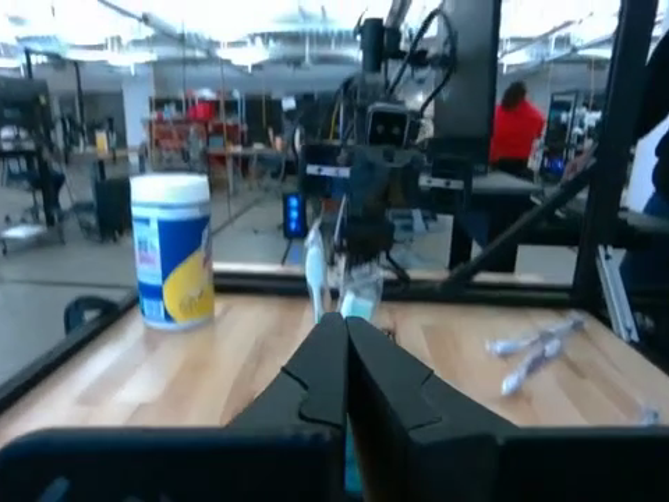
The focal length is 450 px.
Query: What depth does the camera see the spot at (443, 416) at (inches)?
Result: About 2.4 in.
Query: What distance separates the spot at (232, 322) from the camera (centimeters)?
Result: About 71.0 cm.
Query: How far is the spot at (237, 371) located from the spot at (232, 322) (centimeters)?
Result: The distance is about 15.1 cm.
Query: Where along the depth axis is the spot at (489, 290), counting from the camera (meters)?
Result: The camera is 0.877 m from the spot at (489, 290).
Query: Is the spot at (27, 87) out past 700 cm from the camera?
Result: No
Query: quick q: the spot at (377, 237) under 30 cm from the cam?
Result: No
